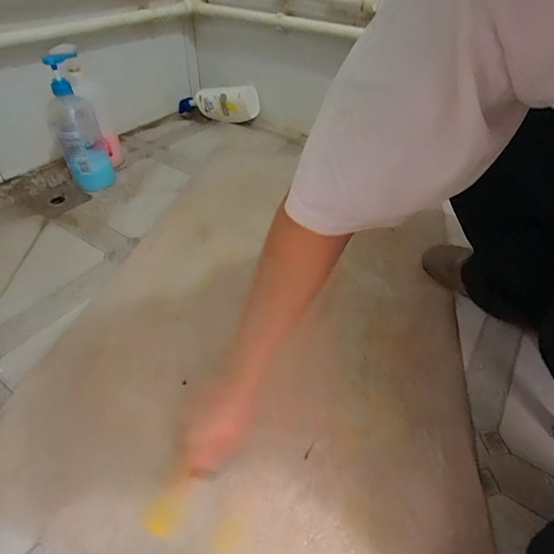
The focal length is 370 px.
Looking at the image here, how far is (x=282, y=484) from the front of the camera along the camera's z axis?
1.342 ft

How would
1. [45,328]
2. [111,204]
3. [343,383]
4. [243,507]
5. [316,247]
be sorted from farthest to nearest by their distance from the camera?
1. [111,204]
2. [45,328]
3. [343,383]
4. [243,507]
5. [316,247]

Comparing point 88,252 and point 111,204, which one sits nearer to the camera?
point 88,252

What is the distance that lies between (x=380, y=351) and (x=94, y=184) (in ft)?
2.377

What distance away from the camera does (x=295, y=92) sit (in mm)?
1019

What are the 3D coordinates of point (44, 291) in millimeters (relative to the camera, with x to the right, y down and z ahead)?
(-388, 24, 618)

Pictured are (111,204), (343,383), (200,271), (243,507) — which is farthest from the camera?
(111,204)

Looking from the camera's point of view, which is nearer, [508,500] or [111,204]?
[508,500]

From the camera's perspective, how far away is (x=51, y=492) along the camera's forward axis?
0.395 metres

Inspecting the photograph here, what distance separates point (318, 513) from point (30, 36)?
1040mm

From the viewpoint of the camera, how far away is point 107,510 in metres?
0.389

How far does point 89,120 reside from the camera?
837mm

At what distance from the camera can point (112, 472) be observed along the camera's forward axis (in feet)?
1.357

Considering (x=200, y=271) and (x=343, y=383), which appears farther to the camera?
(x=200, y=271)

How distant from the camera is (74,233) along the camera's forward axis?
72.6cm

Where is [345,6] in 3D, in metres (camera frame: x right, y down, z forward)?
(0.148, -0.584, 0.798)

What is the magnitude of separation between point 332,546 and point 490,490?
0.643ft

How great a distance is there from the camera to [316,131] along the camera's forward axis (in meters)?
0.269

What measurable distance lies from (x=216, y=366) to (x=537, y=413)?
436 mm

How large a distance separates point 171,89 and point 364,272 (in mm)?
916

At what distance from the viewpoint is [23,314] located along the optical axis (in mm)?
582

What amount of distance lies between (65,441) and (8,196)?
2.139ft

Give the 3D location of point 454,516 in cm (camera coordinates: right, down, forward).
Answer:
(19.3, 26.1, 40.2)
